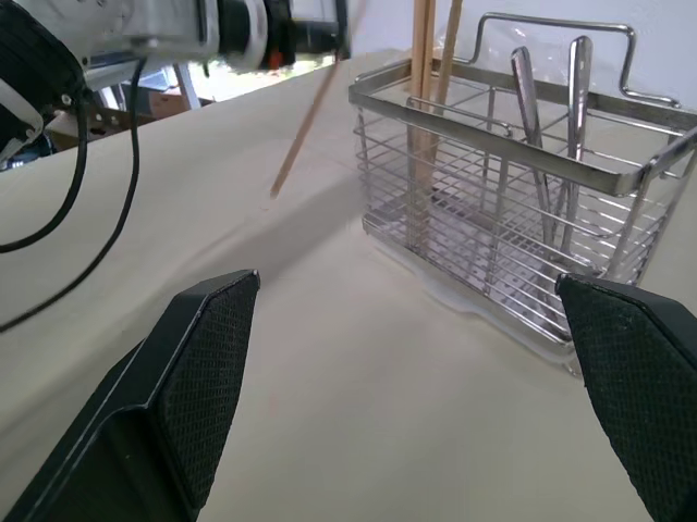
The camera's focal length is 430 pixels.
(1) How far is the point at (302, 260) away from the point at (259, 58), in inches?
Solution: 6.7 in
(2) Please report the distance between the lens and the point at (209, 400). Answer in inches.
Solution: 2.8 in
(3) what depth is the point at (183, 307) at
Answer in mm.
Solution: 75 mm
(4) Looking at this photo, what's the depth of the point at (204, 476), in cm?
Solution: 6.9 cm
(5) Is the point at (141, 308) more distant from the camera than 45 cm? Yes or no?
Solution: No
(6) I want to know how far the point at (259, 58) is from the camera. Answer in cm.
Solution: 34.3 cm
